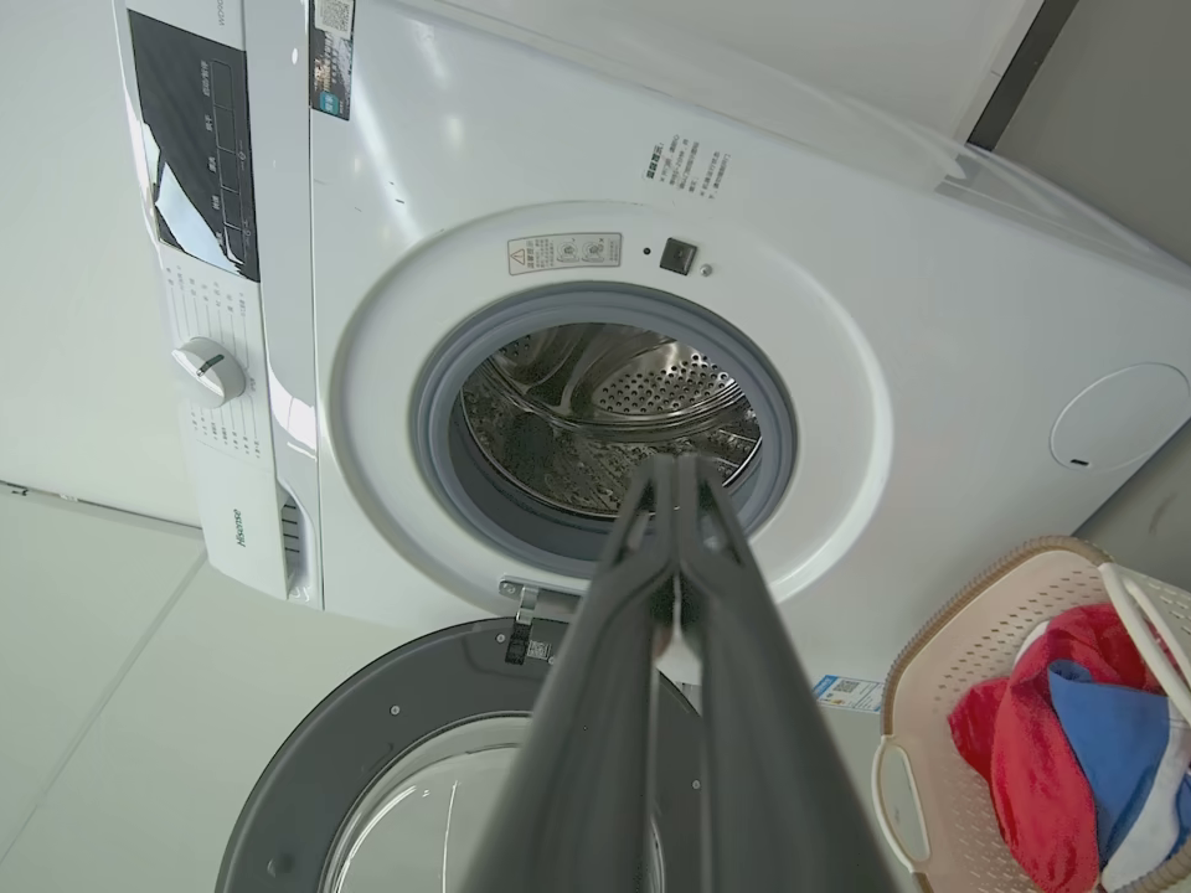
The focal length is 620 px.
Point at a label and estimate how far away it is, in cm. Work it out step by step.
Pixel: (570, 249)
Edge pixels: (508, 256), (620, 247)
Span in the image = √((620 − 508)² + (256 − 247)²) = 112 px
True span ≈ 8.0 cm
Distance = focal length × true span ÷ span in the image = 620 × 8.0 ÷ 112 = 44.3 cm
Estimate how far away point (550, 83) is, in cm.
35.0
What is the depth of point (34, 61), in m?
0.786
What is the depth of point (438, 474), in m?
0.567
